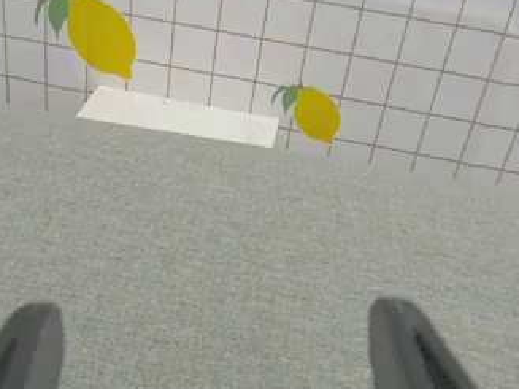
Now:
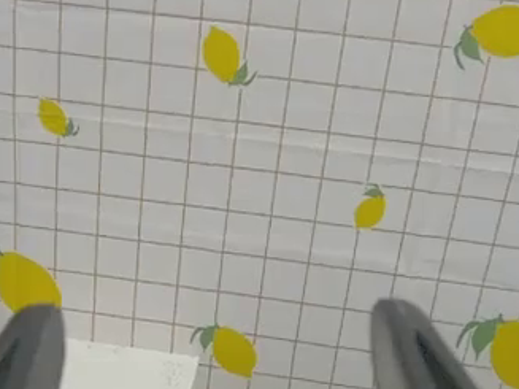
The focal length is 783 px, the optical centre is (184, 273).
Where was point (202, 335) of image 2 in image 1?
[284, 95]
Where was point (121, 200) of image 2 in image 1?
out of view
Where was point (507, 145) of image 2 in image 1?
out of view
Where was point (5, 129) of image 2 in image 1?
out of view
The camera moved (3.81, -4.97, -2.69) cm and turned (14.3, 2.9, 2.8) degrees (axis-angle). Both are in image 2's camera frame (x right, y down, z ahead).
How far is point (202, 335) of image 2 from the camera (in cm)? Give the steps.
In image 1: (284, 95)
Lens distortion: small
With the camera's turn undone = (284, 95) rotated by (-14.3, -2.9, -2.8) degrees = (238, 290)
Shift in y = 290 - 335 = -45 px
Pixels from centre = 290 - 273 = 17 px
Depth = (focal length · move down - pixels from centre · move ahead) / shift = (783 · (-4.97) - 17 · (-2.69)) / (-45) = (-3891.51 - (-45.73)) / (-45) = -3845.78 / (-45) = 85.5 cm
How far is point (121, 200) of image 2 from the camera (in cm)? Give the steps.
In image 1: out of view, so can't triangulate
Depth ≈ 81.3 cm
